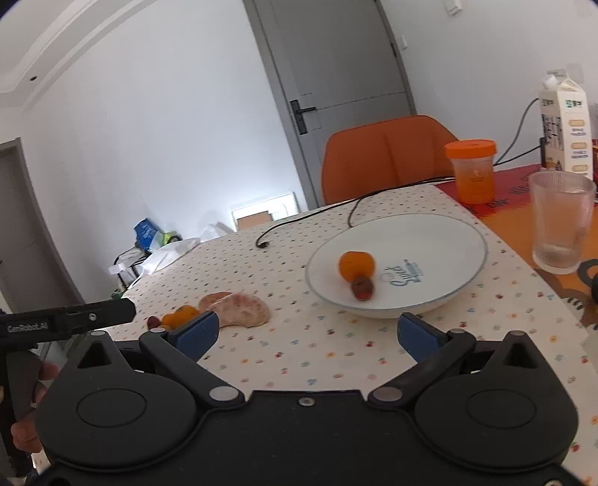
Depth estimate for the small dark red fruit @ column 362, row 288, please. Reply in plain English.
The camera is separated from the small dark red fruit @ column 362, row 288 by 28.7 cm.
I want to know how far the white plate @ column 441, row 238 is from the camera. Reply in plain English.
Along the camera's viewing axis, the white plate @ column 441, row 238 is 33.0 cm out.
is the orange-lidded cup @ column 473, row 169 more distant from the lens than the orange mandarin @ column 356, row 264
Yes.
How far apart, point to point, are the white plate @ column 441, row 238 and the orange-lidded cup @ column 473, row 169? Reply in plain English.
Straight-line distance, the white plate @ column 441, row 238 to the orange-lidded cup @ column 473, row 169: 19.3 cm.
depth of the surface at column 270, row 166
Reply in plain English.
The estimated depth of the surface at column 270, row 166 from the camera is 182.6 cm.
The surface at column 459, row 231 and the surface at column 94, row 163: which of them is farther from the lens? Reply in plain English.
Of the surface at column 459, row 231 and the surface at column 94, row 163, the one farther from the camera is the surface at column 94, row 163.
